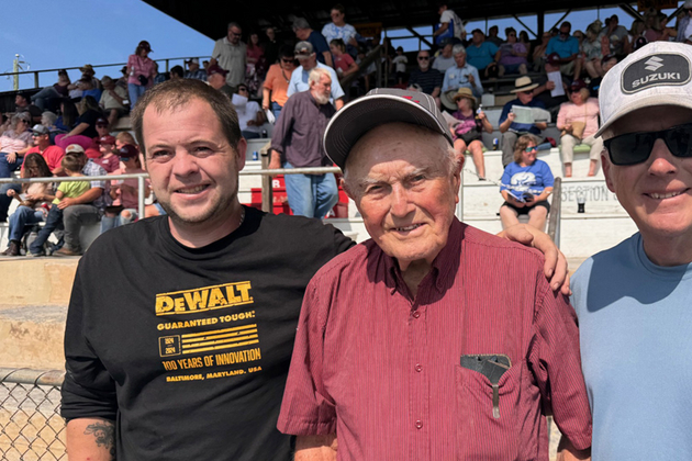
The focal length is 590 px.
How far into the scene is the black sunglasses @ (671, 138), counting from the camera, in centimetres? 88.2 centimetres
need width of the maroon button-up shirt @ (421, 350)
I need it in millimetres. 445 millimetres
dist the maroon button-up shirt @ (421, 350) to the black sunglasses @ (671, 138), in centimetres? 49.6 centimetres
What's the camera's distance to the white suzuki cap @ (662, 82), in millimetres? 868 millimetres
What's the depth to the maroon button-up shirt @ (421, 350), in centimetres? 89.4 centimetres
